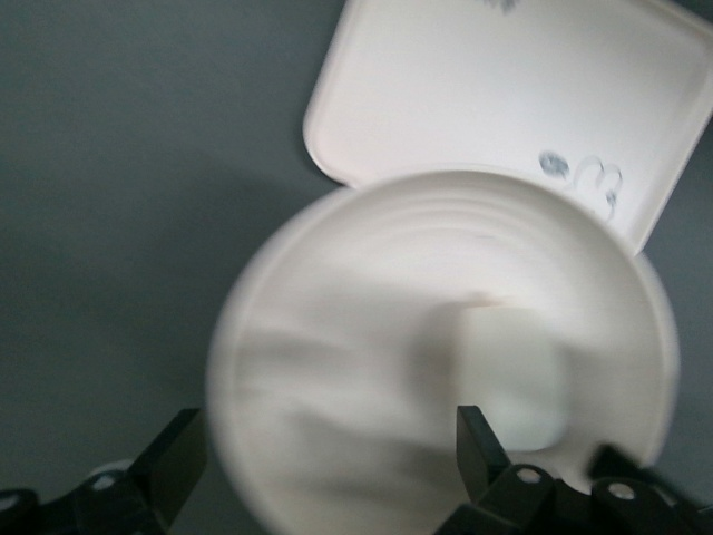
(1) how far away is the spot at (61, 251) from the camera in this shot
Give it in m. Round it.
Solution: 0.33 m
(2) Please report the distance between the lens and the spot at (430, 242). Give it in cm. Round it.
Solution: 25 cm
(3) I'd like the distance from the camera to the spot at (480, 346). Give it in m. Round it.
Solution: 0.26 m
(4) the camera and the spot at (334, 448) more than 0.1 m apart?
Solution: yes
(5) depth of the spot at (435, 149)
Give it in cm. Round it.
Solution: 34 cm
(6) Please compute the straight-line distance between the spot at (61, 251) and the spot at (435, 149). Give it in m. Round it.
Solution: 0.30 m
